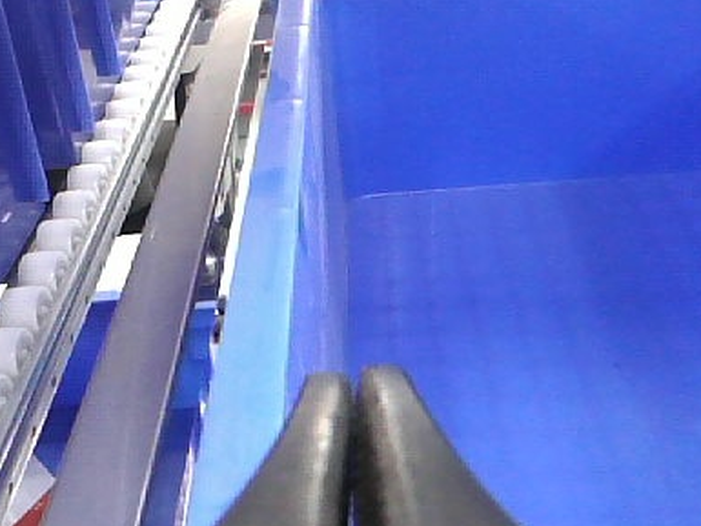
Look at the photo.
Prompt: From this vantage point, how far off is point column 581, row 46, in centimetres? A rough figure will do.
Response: about 49 cm

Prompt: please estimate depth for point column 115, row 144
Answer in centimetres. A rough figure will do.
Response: about 69 cm

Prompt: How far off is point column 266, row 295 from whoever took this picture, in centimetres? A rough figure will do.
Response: about 22 cm

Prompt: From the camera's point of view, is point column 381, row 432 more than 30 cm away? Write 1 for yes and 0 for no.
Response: 0

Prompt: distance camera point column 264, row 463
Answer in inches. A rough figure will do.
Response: about 4 in

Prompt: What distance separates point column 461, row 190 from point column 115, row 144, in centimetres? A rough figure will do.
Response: about 29 cm

